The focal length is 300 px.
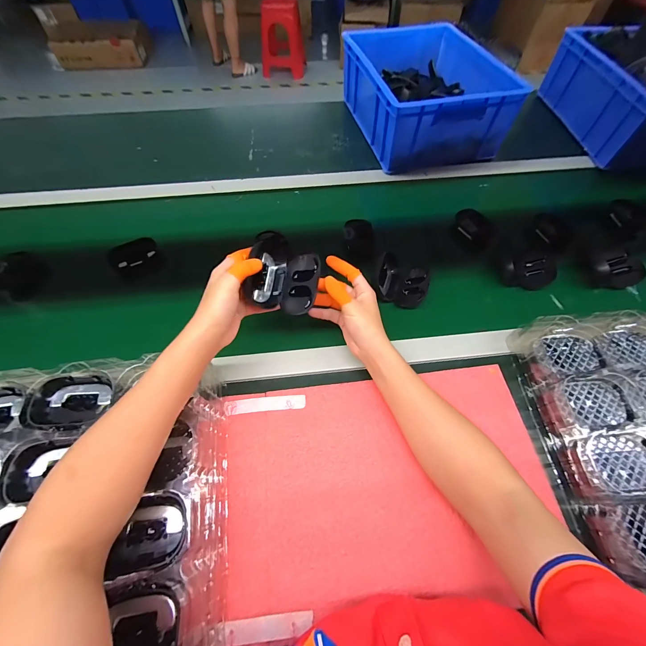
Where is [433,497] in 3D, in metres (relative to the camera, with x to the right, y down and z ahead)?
(0.138, 0.218, 0.375)

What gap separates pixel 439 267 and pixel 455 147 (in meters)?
0.29

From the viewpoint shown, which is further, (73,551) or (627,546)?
(627,546)

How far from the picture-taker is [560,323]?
45.7cm

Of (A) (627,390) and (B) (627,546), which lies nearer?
(B) (627,546)

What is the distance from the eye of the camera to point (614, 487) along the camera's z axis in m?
0.35

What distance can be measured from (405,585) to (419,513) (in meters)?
0.07

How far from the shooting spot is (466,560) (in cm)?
34.1

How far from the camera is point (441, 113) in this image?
617mm

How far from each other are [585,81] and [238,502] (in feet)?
3.82

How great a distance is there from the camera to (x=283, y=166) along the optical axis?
72.9 centimetres

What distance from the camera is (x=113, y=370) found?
0.40 meters

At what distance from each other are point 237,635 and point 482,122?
934mm

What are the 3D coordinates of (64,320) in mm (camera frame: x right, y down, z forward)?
(-484, -4, 572)

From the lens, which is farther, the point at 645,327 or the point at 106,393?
the point at 645,327

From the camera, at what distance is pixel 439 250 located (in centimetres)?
64.2

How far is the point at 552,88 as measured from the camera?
84.4 centimetres

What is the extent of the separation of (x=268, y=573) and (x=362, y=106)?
95.5cm

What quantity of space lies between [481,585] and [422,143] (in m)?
0.76

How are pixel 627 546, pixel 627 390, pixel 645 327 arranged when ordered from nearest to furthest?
pixel 627 546, pixel 627 390, pixel 645 327

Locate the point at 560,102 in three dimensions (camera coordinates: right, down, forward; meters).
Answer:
(0.654, -0.608, 0.826)

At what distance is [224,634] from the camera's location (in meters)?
0.31

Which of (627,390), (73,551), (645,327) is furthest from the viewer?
(645,327)
